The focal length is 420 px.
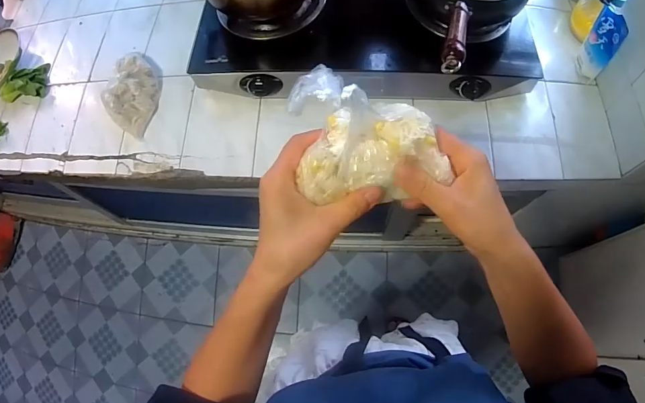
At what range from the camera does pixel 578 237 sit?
1246 mm

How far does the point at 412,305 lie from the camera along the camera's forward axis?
56.16 inches

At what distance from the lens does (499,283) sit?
345 millimetres

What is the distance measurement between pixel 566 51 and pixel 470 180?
2.503 ft

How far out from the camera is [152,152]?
80.3 centimetres

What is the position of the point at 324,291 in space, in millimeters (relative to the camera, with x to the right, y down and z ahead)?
(7, 316, 1437)

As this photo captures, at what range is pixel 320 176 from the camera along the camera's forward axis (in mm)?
324

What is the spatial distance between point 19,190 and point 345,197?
5.376 feet

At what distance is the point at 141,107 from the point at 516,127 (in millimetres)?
774

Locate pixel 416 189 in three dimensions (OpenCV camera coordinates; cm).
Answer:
(7.4, -0.9, 31.9)

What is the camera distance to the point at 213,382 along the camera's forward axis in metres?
0.36

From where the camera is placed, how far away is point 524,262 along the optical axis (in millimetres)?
317

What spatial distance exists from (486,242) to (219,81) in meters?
0.64

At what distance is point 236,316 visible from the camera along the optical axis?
352 millimetres

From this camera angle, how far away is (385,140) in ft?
1.04

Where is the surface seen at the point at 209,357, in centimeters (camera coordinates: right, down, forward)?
(-10.7, 15.1, 36.5)

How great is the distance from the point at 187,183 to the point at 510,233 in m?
0.64
